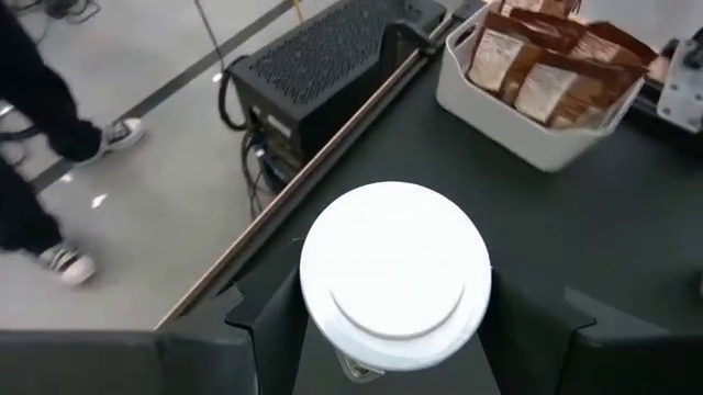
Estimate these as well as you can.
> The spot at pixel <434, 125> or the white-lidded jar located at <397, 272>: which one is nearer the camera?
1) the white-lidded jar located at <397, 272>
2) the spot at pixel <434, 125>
1) the white-lidded jar located at <397, 272>
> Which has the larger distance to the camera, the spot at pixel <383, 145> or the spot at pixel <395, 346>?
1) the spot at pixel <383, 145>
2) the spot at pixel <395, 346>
1) the spot at pixel <383, 145>
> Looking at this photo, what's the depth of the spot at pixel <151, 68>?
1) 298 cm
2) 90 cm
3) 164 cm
3) 164 cm
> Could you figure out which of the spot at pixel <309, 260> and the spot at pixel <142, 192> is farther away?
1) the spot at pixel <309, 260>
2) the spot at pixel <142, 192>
2) the spot at pixel <142, 192>
